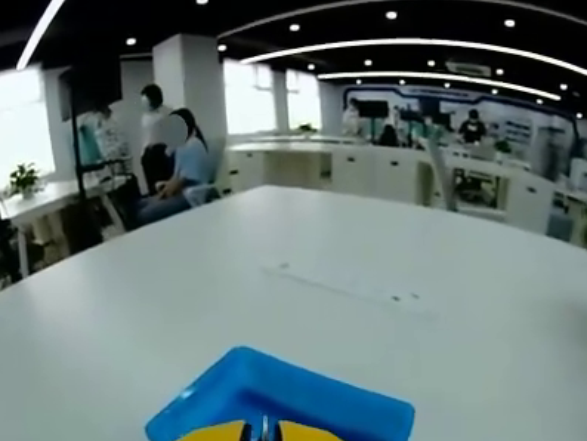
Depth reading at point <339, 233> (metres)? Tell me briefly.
Approximately 0.696 meters.

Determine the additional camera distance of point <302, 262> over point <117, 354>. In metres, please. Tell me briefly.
0.243 meters behind.

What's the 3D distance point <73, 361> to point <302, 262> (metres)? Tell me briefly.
Best guess: 0.404 meters.

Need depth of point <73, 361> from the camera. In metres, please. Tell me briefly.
Depth: 0.289 meters.

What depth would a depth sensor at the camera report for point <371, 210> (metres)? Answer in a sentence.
It's about 0.856 meters away.

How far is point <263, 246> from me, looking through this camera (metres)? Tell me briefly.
Estimated at 0.629 meters.

